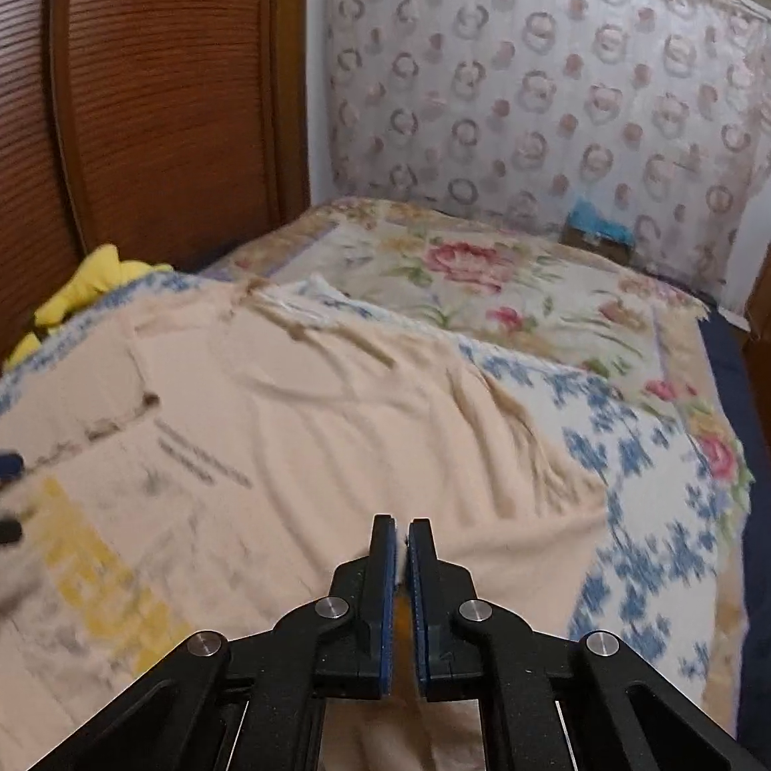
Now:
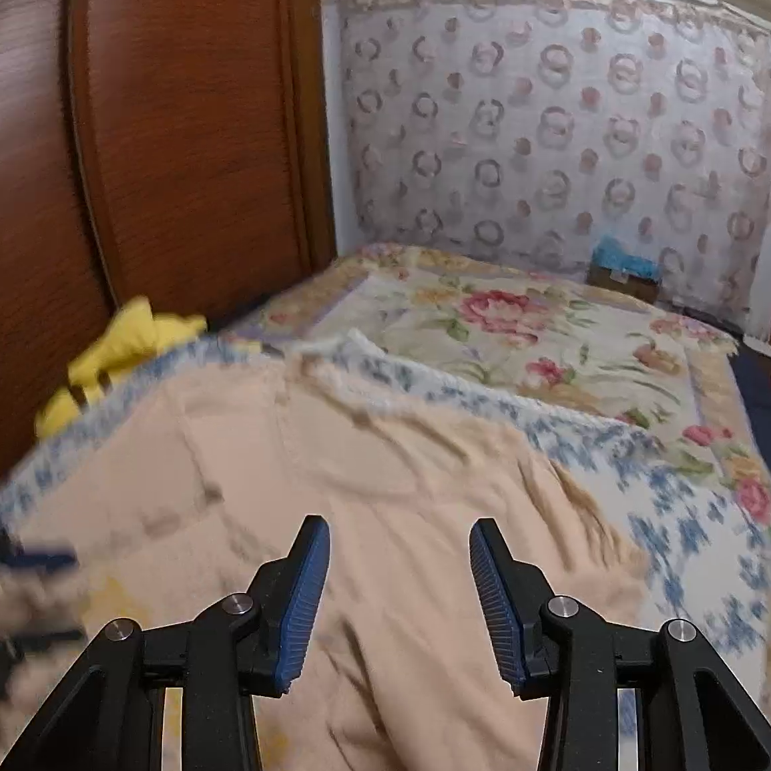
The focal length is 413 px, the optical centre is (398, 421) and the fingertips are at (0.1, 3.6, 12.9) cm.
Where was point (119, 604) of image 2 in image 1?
[58, 503]
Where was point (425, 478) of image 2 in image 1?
[351, 381]
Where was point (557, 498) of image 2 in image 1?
[484, 402]
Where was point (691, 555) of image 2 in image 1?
[631, 475]
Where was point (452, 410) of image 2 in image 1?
[388, 328]
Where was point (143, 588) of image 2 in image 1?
[79, 486]
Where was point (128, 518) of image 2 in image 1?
[72, 427]
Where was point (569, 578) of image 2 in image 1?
[493, 481]
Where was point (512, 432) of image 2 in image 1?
[446, 345]
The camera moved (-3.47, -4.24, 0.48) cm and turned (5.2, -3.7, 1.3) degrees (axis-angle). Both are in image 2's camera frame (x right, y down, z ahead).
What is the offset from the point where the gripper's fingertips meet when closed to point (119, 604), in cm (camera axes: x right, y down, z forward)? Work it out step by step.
In image 1: (58, 503)
Lens distortion: too large to triangulate
Estimated depth ≈ 21.8 cm
Right of the camera ≈ -19.5 cm
Down from the camera ≈ 12.8 cm
Offset = (right, down, depth) − fingertips = (-19.5, 12.8, 21.8) − (0.1, 3.6, 12.9) = (-19.6, 9.2, 8.9) cm
If I closed now, would that point be between the fingertips? no
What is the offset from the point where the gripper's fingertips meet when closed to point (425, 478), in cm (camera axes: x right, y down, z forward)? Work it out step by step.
In image 1: (351, 381)
Lens distortion: small
Without the rotation = (351, 381) rotated by (-5.2, 3.7, -1.3) degrees = (378, 419)
Shift in y = 419 − 478 = -59 px
Pixels from centre = 419 − 421 = -2 px
Depth = (focal length × move down − pixels from centre × move ahead) ÷ shift = (413 × (-4.24) − (-2) × 0.48) ÷ (-59) = (-1751.12 − (-0.96)) ÷ (-59) = -1750.16 ÷ (-59) = 29.7 cm
Right of the camera = (x − centre x) × depth ÷ focal length = (425 − 398) × 29.7 ÷ 413 = 1.9 cm
Down from the camera = (y − centre y) × depth ÷ focal length = (478 − 421) × 29.7 ÷ 413 = 4.1 cm
Offset = (right, down, depth) − fingertips = (1.9, 4.1, 29.7) − (0.1, 3.6, 12.9) = (1.8, 0.5, 16.8) cm
If I closed now, would that point be between the fingertips? no
